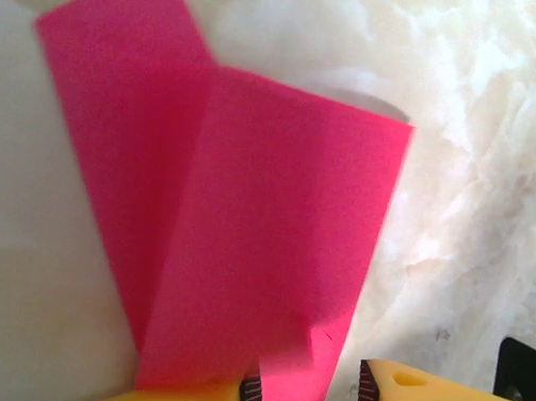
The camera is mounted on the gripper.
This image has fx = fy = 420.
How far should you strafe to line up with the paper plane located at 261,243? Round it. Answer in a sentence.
Relative to the jaws, the side-to-side position of the paper plane located at 261,243 is 1 centimetre to the left.
